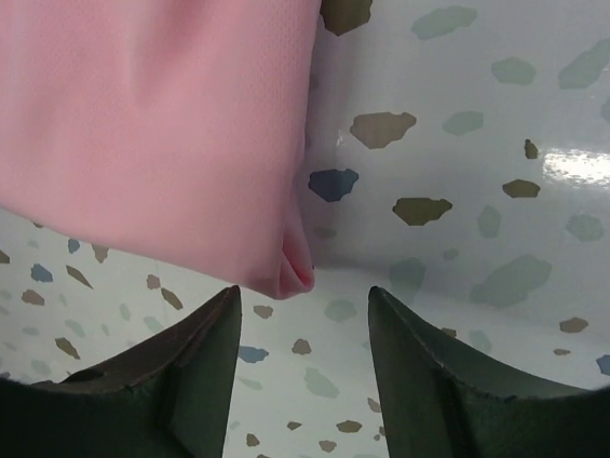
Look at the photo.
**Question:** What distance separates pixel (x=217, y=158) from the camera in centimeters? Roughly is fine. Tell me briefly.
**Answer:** 14 cm, roughly.

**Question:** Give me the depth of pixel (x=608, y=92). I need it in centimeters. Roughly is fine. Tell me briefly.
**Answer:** 11 cm from the camera.

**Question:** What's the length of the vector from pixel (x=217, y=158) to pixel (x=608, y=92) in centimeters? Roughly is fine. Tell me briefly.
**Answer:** Estimated: 11 cm.

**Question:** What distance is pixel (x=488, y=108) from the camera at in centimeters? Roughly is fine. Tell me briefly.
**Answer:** About 12 cm from the camera.

